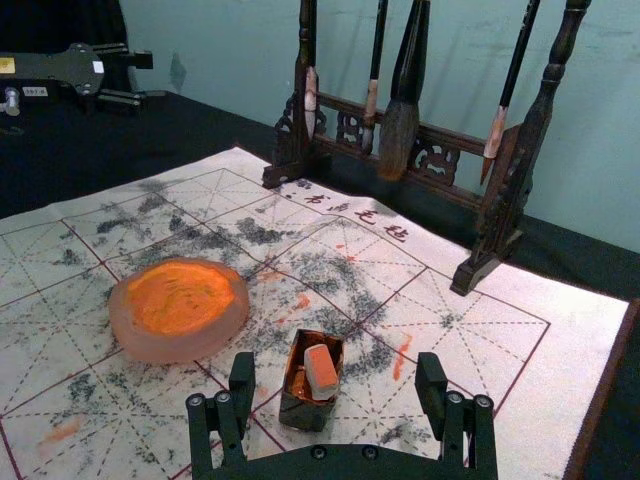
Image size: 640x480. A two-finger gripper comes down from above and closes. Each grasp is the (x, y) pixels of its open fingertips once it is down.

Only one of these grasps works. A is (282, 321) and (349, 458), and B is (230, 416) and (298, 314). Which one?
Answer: A

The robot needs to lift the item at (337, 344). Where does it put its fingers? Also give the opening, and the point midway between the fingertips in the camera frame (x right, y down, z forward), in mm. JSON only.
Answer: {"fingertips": [[267, 368], [362, 385]], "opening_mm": 50, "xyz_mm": [-2, 70, 202]}

